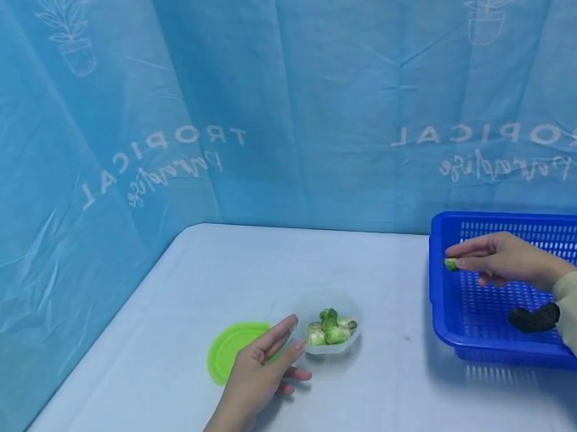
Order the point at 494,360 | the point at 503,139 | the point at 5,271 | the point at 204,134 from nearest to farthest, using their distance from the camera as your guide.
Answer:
the point at 5,271 < the point at 494,360 < the point at 503,139 < the point at 204,134

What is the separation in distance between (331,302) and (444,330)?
234 mm

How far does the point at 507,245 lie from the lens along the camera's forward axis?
512mm

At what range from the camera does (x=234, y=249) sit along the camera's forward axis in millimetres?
838

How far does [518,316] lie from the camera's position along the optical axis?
485mm

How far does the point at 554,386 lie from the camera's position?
0.51 meters

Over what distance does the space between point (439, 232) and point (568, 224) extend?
223 mm

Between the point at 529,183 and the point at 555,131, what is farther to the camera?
the point at 529,183

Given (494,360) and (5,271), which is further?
(494,360)

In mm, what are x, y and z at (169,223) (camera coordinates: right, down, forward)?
(-231, 14, 857)

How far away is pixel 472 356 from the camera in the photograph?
558 millimetres

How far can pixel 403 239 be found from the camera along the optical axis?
0.79 metres

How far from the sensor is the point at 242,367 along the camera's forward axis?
53.7 centimetres

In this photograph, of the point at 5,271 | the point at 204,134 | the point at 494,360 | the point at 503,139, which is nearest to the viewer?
the point at 5,271

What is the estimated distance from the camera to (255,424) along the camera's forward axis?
52.7cm

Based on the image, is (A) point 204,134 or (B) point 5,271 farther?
(A) point 204,134

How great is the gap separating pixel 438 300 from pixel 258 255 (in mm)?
383

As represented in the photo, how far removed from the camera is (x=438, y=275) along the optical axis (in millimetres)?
555

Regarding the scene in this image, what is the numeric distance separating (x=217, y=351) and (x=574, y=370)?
488 millimetres

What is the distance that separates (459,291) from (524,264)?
0.10 meters

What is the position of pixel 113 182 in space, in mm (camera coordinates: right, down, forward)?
(-266, -59, 674)

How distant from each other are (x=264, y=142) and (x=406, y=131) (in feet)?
0.80

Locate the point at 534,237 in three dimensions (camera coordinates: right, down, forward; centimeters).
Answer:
(41.1, 4.1, 64.7)
